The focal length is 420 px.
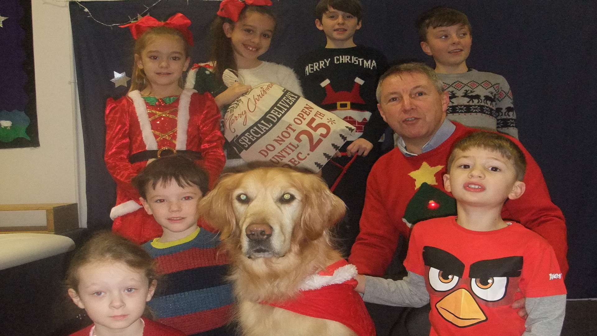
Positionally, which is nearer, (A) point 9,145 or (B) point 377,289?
(B) point 377,289

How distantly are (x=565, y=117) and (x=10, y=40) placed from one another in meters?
4.20

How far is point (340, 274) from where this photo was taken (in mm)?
1474

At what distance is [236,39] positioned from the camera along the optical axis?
2.68 metres

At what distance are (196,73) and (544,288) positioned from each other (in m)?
2.25

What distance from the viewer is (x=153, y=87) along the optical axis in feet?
7.47

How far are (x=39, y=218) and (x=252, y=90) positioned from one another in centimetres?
227

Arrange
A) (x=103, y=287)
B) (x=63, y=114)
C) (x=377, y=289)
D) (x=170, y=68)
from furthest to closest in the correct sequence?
(x=63, y=114)
(x=170, y=68)
(x=377, y=289)
(x=103, y=287)

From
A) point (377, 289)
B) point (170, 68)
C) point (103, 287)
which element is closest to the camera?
point (103, 287)

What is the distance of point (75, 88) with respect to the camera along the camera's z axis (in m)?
3.33

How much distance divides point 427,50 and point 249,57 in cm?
119

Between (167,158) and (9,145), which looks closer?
(167,158)

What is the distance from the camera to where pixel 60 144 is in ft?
11.1

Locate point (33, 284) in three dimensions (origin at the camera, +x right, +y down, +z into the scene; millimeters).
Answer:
(-1421, 624, 2258)

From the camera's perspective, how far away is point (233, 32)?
2.70 meters

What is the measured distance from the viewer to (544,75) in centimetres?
305

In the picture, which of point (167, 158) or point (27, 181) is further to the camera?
point (27, 181)

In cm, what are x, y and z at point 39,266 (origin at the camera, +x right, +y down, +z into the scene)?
(-143, 54, 232)

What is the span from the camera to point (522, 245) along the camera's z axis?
1.28m

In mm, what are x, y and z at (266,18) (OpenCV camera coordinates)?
(-206, -957, 2699)

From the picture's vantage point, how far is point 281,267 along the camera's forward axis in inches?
60.2

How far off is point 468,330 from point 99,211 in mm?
2700

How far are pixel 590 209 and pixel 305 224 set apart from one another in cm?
259
